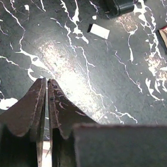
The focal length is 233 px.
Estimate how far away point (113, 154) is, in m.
0.04
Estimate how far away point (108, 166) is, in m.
0.04
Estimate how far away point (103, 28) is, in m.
0.30
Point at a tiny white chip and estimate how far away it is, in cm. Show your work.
Pixel: (99, 31)
Endpoints: (89, 26), (108, 34)
Apparent span = sqrt((108 - 89)**2 + (34 - 26)**2) = 21 px
True span ~ 2.7 cm
Distance = focal length * true span / apparent span = 233 * 2.7 / 21 = 30.0 cm
